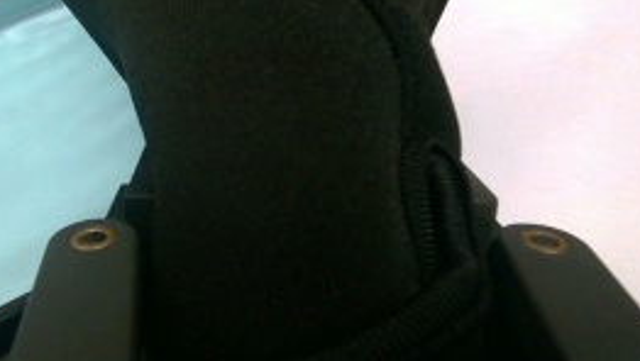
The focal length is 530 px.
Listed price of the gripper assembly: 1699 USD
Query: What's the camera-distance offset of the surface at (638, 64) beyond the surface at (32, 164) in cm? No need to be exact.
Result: 4
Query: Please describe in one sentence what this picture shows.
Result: The picture shows a close view of a dark fabric item with thick stitched edging between two dark gripper fingers, against a pale background that appears bluish on the left and pinkish on the right.
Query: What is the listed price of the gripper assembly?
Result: 1699 USD
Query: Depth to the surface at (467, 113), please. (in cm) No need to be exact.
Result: 26
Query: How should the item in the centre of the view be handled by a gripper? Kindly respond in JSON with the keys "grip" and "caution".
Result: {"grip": "Close the fingers gently on either side of the soft material", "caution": "Avoid snagging or pulling the stitched edging"}
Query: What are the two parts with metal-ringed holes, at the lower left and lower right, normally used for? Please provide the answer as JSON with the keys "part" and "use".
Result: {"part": "gripper fingers", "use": "grasping and holding objects"}
